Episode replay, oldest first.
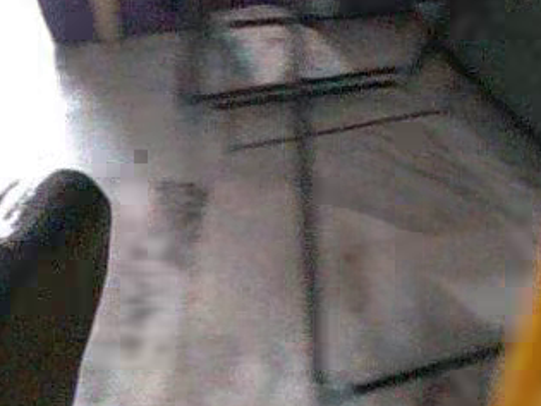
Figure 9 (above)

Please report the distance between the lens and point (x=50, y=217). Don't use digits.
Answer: eighty-six millimetres
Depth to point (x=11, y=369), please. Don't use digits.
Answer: seventy-one millimetres
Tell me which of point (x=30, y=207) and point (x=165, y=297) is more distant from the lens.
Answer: point (x=165, y=297)
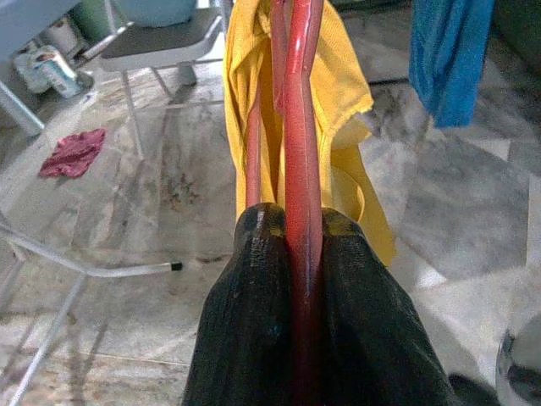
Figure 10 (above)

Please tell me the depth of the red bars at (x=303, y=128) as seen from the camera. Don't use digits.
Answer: eighty-five millimetres
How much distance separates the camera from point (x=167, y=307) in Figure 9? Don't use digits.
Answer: one thousand one hundred twenty millimetres
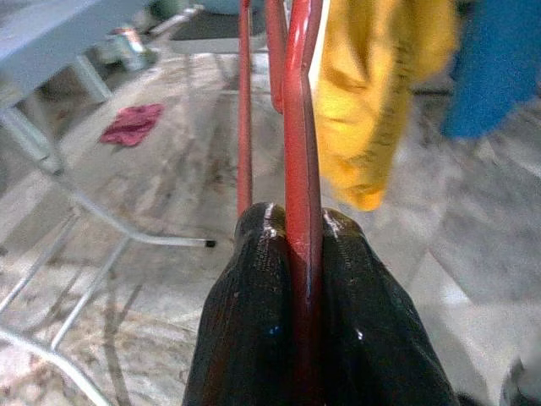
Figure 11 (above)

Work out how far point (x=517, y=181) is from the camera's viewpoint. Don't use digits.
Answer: one thousand twenty-five millimetres
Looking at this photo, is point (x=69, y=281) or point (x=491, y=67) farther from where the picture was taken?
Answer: point (x=69, y=281)
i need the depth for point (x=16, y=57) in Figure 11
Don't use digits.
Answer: three hundred sixty-seven millimetres
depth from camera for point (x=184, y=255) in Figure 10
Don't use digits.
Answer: nine hundred ninety-five millimetres
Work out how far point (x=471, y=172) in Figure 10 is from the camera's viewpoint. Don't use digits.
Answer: one thousand twenty-nine millimetres
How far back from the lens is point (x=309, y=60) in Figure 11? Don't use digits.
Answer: one hundred one millimetres
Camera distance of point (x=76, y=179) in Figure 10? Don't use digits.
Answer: one thousand three hundred eleven millimetres
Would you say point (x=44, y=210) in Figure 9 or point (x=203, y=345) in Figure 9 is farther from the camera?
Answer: point (x=203, y=345) in Figure 9
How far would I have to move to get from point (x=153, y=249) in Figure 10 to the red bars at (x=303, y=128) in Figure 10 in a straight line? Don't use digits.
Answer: one thousand twenty-two millimetres
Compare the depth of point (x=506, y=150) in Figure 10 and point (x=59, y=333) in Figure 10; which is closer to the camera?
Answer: point (x=59, y=333) in Figure 10
